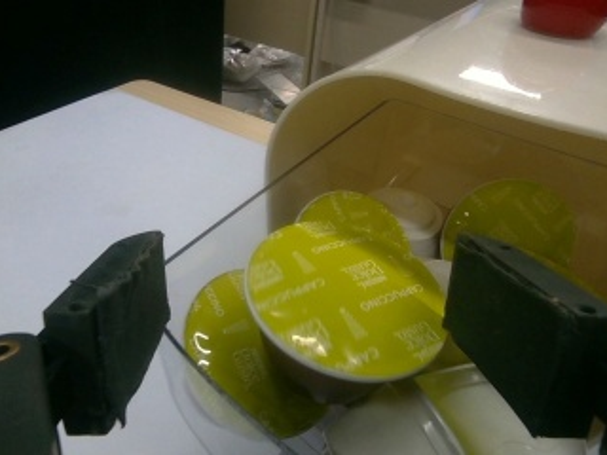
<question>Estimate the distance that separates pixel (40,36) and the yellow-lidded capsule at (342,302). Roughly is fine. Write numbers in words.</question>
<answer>ninety-seven centimetres</answer>
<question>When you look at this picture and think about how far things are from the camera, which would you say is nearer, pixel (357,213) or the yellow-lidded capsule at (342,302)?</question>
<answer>the yellow-lidded capsule at (342,302)</answer>
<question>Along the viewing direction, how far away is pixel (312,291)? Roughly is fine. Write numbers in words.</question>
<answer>thirteen centimetres</answer>
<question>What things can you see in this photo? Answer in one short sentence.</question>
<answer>Several capsules with yellow-green lids in a cream container with a clear front, a white tabletop, part of a red object, and two dark gripper fingers.</answer>
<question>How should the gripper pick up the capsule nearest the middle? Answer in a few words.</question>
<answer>Gently by its sides, without piercing the lid.</answer>
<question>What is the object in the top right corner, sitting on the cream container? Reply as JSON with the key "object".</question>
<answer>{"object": "a shiny red rounded object, only partly in view"}</answer>
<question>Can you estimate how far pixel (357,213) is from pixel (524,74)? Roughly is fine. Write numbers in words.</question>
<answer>seven centimetres</answer>
